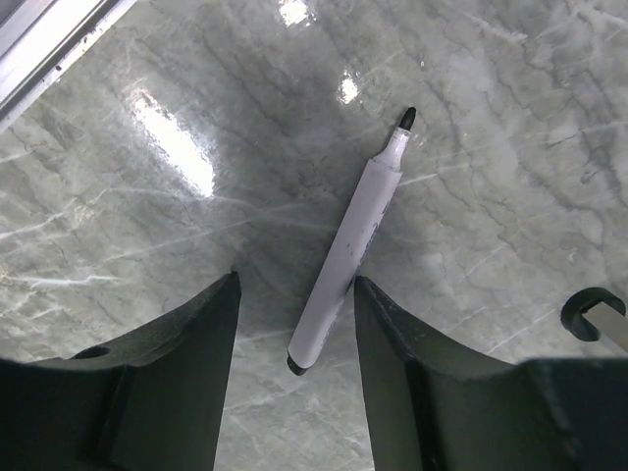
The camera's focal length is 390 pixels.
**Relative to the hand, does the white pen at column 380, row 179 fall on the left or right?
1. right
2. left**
1. right

